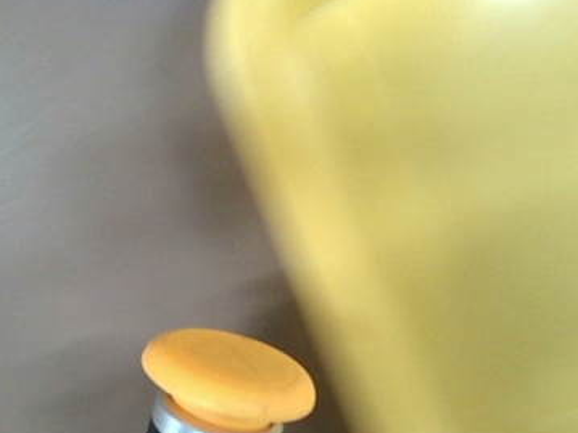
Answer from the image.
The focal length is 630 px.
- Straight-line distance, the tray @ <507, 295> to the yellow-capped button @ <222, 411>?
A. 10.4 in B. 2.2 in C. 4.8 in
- C.
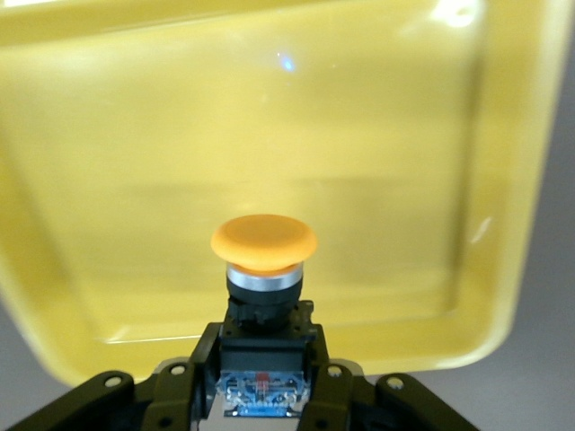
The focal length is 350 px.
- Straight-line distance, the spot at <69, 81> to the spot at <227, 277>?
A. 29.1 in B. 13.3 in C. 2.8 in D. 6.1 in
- D.
